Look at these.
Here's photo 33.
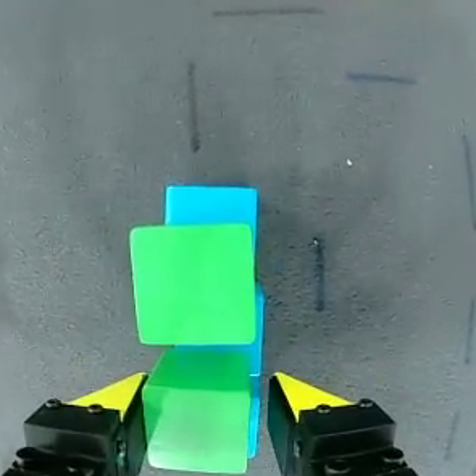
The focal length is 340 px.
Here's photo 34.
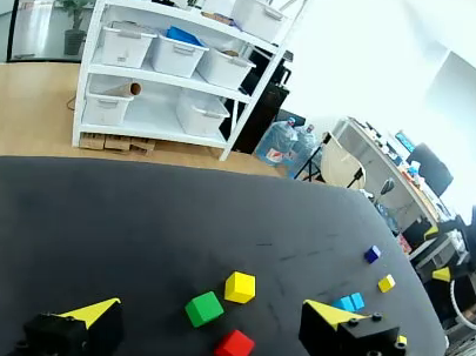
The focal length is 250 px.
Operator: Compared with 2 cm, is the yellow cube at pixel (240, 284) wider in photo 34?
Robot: Yep.
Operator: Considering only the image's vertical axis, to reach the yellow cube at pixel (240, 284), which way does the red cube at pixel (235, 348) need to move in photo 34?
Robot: Up.
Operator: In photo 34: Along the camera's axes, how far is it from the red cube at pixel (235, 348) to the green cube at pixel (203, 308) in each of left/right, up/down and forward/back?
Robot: 3.5 cm to the left / 4.3 cm up / 1.9 cm forward.
